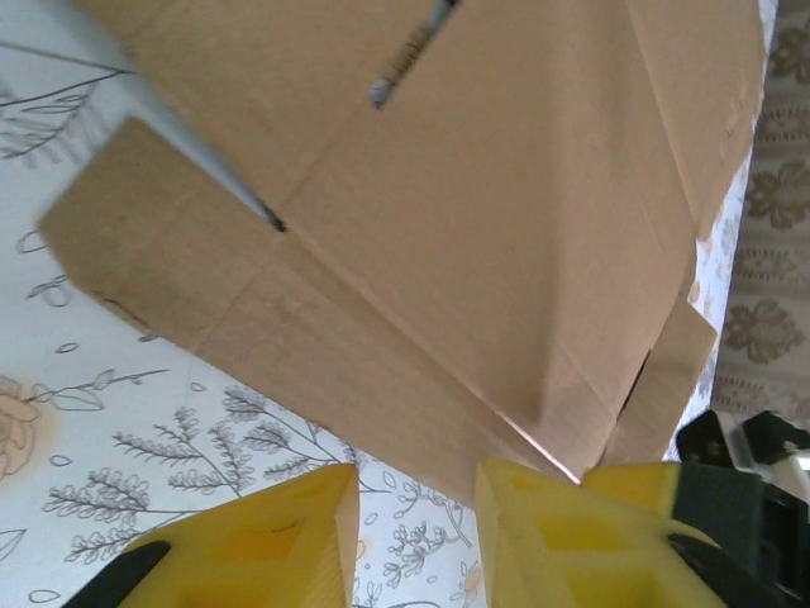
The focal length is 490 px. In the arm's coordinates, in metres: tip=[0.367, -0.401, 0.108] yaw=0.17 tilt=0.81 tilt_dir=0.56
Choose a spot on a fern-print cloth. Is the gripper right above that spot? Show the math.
Fern-print cloth: at (128, 436)
Spot straight below the gripper: (229, 384)
Error right in the image ≈ -0.030 m
Error up in the image ≈ -0.008 m
Image right, in the arm's axes = (cos(yaw), sin(yaw)) = (cos(0.17), sin(0.17)) = (0.986, 0.169)
Image up, in the arm's axes = (-sin(yaw), cos(yaw)) = (-0.169, 0.986)
Move = error right × image right + error up × image up = -0.030 × (0.986, 0.169) + (-0.008) × (-0.169, 0.986) = (-0.028, -0.013) m
Target = tip + move = (0.367, -0.401) + (-0.028, -0.013) = (0.339, -0.414) m
Distance to move = √((-0.028)² + (-0.013)²) = 0.031 m
Lined up (within 0.02 m)? 0.031 ≥ 0.02, so no
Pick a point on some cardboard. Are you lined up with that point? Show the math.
Cardboard: at (490, 240)
Spot straight below the gripper: (229, 384)
Error right in the image ≈ 0.113 m
Error up in the image ≈ 0.040 m
Image right, in the arm's axes = (cos(yaw), sin(yaw)) = (cos(0.17), sin(0.17)) = (0.986, 0.169)
Image up, in the arm's axes = (-sin(yaw), cos(yaw)) = (-0.169, 0.986)
Move = error right × image right + error up × image up = 0.113 × (0.986, 0.169) + 0.040 × (-0.169, 0.986) = (0.105, 0.059) m
Target = tip + move = (0.367, -0.401) + (0.105, 0.059) = (0.472, -0.342) m
Distance to move = √(0.105² + 0.059²) = 0.120 m
Lined up (within 0.02 m)? 0.120 ≥ 0.02, so no
